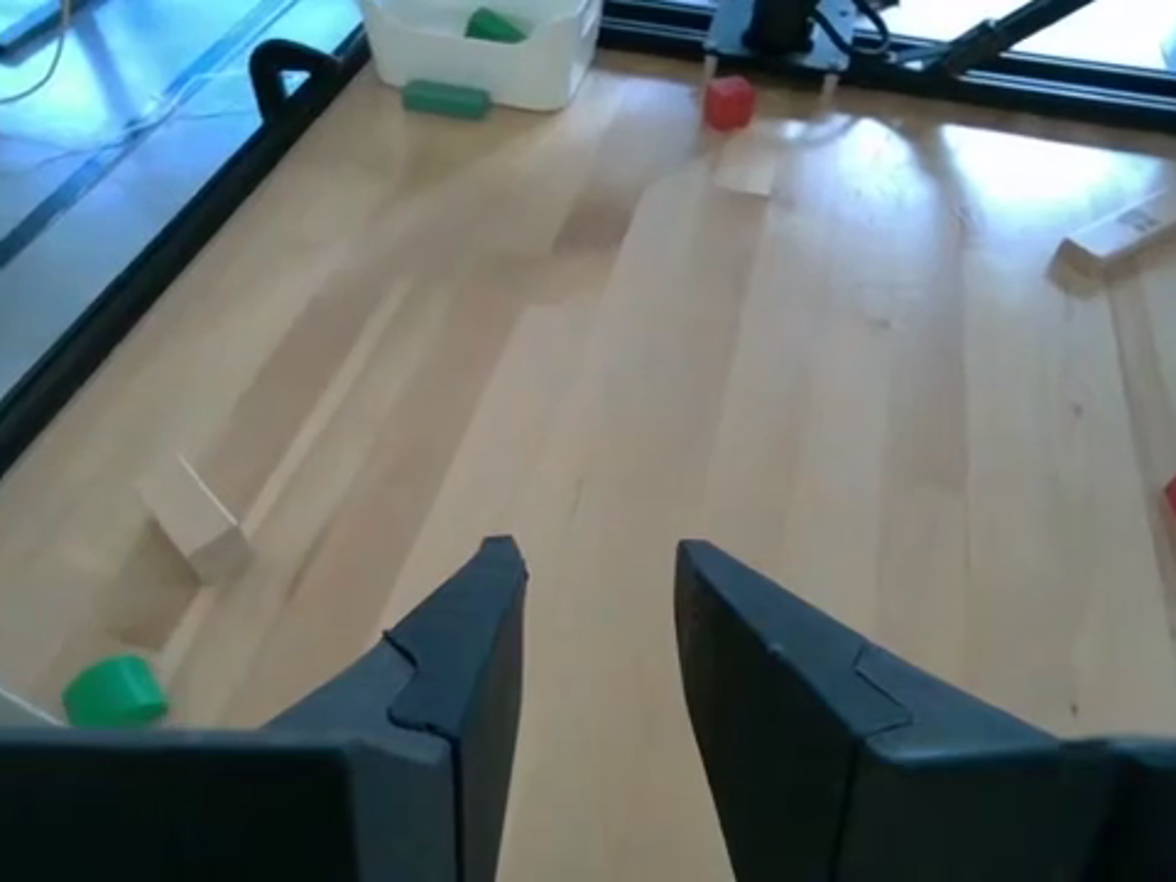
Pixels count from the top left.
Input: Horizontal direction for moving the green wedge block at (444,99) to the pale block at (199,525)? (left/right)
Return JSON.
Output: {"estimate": "left"}
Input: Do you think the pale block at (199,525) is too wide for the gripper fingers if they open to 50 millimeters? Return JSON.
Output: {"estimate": false}
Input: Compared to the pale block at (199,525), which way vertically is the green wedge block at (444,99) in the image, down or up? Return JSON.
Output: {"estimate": "up"}
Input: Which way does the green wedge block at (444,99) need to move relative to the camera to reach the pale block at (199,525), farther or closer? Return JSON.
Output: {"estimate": "closer"}
